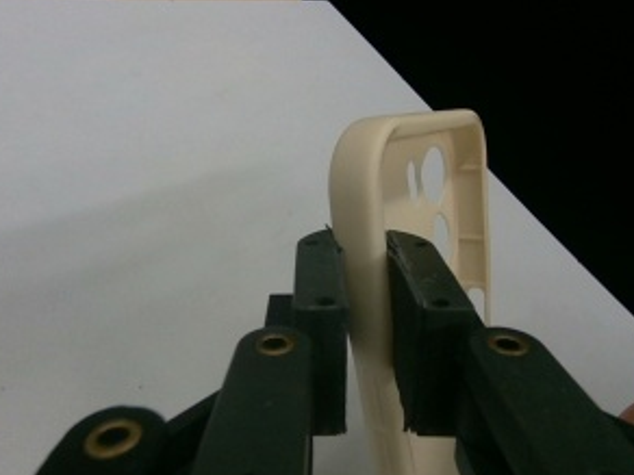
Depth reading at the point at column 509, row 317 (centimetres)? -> 33.6
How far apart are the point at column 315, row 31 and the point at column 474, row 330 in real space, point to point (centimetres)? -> 44.0
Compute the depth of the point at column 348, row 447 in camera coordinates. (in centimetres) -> 23.1
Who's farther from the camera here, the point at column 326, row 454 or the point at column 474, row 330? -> point at column 326, row 454
